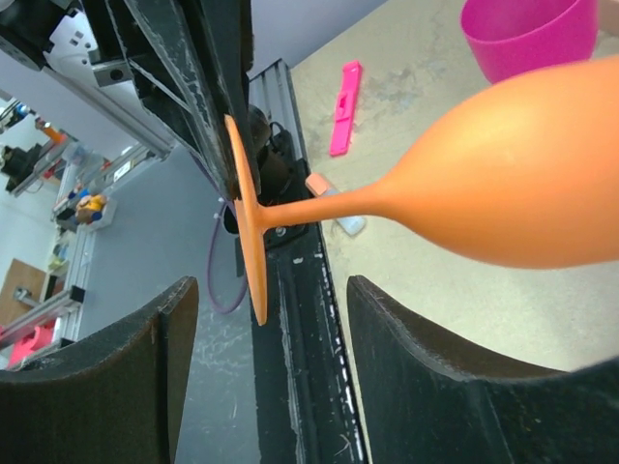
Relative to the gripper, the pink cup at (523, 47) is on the right.
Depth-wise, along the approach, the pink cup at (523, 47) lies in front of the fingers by 0.186 metres.
